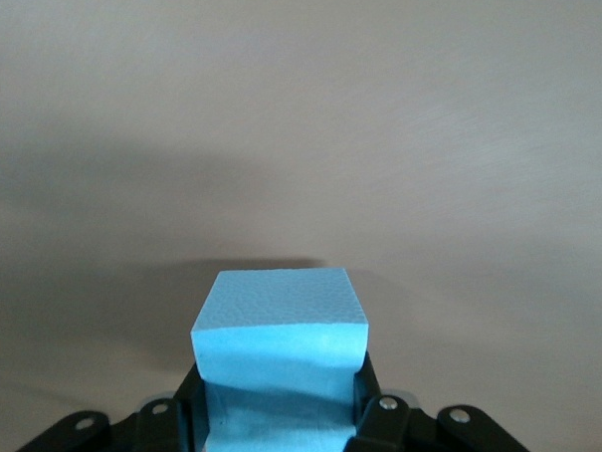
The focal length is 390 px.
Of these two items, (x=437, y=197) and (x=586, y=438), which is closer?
(x=437, y=197)

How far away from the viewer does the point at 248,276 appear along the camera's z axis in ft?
0.548

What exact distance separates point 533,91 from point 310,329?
0.164 m

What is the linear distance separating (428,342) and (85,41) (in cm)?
23.1

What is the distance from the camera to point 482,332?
0.212 metres

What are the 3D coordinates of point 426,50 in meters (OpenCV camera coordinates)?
(0.061, -0.085, 0.185)

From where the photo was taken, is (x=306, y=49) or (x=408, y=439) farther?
(x=306, y=49)

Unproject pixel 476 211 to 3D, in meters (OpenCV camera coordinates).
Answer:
(0.092, -0.008, 0.199)

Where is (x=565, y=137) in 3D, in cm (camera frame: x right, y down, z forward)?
(13.6, -4.5, 19.3)

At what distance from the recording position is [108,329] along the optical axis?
0.678 feet

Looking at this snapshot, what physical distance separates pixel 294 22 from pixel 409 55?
0.057m

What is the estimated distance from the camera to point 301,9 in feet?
0.592

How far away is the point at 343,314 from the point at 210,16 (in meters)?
0.148

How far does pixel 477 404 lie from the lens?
0.220m

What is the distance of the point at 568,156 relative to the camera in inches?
7.68

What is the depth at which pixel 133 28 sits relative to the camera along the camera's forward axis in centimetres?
18.0

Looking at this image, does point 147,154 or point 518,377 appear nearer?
point 147,154

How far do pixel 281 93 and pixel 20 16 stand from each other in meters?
0.123

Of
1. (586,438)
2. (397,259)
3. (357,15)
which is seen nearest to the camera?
(357,15)

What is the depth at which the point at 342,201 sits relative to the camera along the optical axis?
0.197m

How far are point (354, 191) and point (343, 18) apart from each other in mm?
82

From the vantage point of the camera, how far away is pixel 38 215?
7.68 inches

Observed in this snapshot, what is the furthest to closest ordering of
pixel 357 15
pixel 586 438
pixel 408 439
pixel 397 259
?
pixel 586 438, pixel 397 259, pixel 357 15, pixel 408 439
